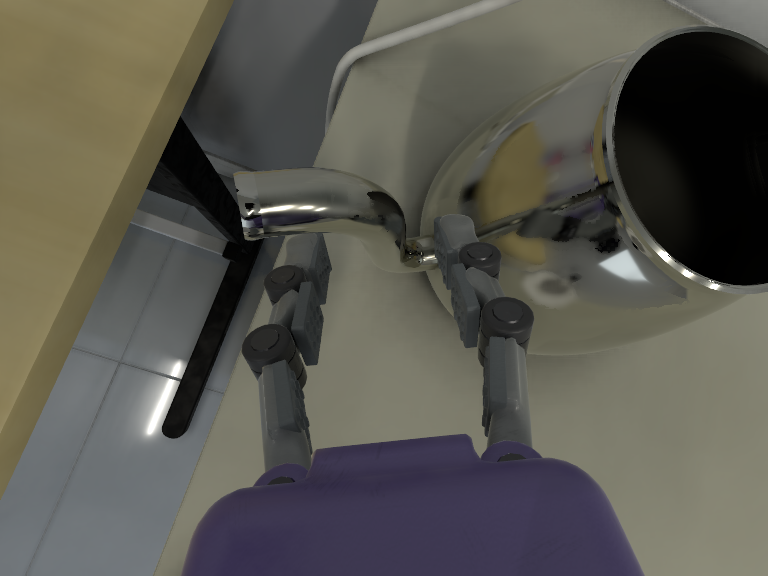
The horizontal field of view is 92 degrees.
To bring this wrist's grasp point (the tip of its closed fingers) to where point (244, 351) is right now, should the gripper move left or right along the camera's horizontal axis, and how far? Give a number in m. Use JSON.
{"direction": "left", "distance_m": 0.035}

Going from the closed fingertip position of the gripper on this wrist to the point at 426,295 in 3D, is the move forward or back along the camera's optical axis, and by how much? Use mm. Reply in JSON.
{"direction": "forward", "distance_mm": 98}

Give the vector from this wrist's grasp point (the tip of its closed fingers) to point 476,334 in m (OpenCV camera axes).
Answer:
(0.027, 0.022, -0.026)

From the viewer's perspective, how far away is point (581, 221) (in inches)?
4.80

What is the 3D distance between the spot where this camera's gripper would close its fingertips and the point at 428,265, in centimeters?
6.9

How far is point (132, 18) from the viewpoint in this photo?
22.8 cm

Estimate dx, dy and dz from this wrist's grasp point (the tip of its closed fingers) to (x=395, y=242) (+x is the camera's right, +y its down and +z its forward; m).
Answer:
(0.004, -0.006, -0.016)

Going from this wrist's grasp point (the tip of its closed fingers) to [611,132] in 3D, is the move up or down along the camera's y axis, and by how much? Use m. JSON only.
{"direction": "up", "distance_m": 0.038}

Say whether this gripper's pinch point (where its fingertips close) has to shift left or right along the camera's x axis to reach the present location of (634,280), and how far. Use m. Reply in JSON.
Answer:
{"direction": "right", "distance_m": 0.083}

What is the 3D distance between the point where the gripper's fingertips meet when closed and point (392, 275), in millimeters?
96

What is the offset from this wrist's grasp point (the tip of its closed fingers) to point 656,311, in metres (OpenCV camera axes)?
(0.096, 0.017, -0.001)

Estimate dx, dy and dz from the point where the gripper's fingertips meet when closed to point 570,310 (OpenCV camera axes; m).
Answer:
(0.073, 0.017, 0.014)

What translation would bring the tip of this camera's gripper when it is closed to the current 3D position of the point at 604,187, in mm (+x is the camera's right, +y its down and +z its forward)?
(69, -22, -16)

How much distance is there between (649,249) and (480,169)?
0.07m

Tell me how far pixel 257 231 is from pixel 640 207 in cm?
24.3

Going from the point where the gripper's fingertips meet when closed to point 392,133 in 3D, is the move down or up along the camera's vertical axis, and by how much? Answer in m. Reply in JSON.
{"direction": "up", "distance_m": 0.090}

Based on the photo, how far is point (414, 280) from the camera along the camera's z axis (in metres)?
0.23

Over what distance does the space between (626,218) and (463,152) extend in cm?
9.0

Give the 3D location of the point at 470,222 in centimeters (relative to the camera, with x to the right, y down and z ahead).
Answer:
(3.0, -2.3, 12.7)

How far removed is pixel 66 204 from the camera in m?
0.21
